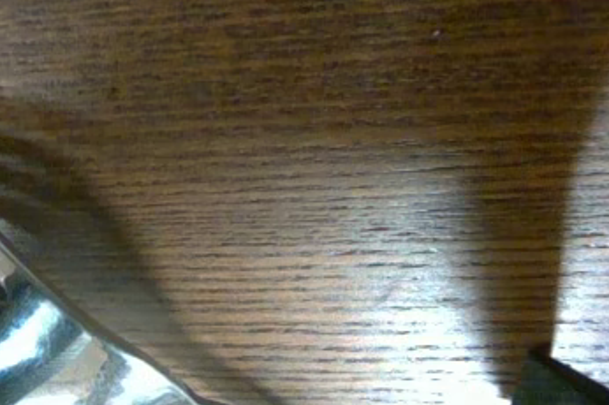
> Say the move that gets the fingers lined up with the fork. Measure in inches. Digits only. Use signs: + is right and up.
(-1.0, 0.4)
